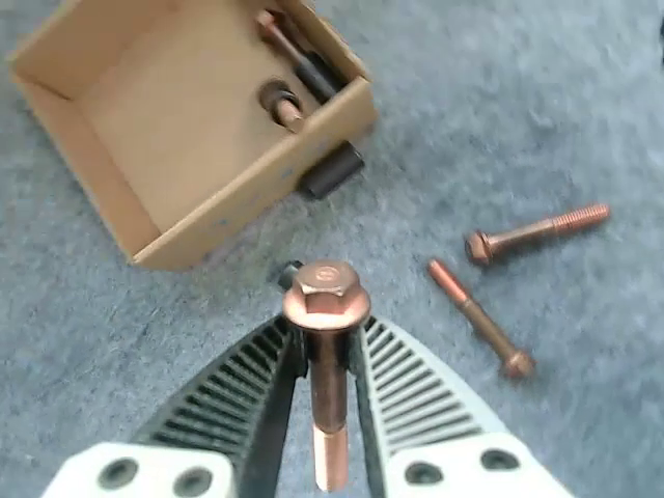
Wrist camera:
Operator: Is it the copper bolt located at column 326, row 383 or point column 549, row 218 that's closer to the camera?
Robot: The copper bolt located at column 326, row 383.
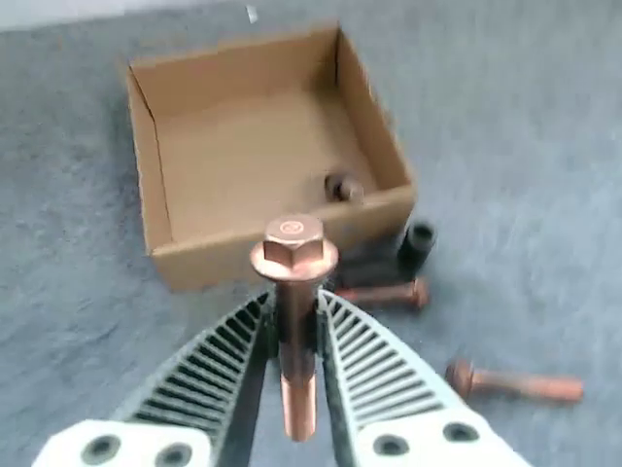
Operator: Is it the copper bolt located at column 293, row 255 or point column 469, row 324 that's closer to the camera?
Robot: The copper bolt located at column 293, row 255.
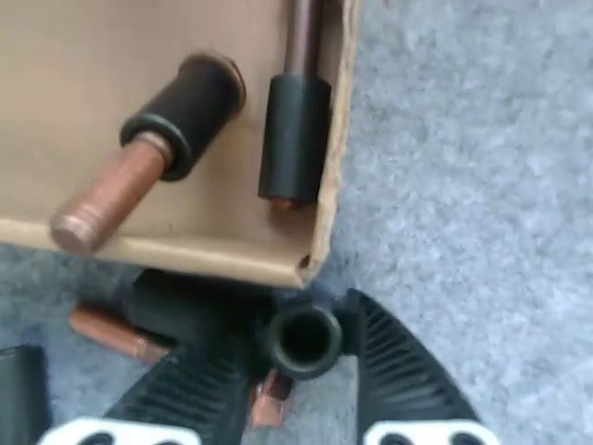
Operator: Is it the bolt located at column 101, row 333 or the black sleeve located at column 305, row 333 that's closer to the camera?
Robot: The black sleeve.
